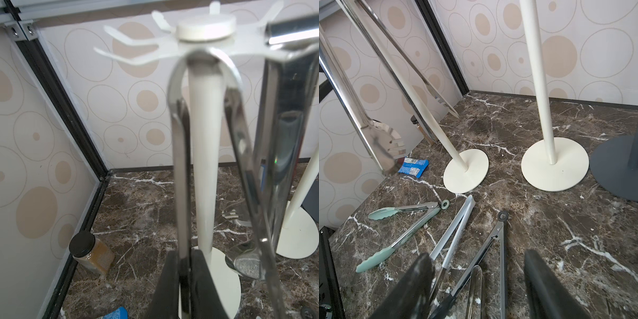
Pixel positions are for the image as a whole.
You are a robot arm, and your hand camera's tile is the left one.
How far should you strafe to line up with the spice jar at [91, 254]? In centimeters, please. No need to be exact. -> 17 cm to the left.
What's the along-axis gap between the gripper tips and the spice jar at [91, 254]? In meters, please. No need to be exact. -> 0.16 m.
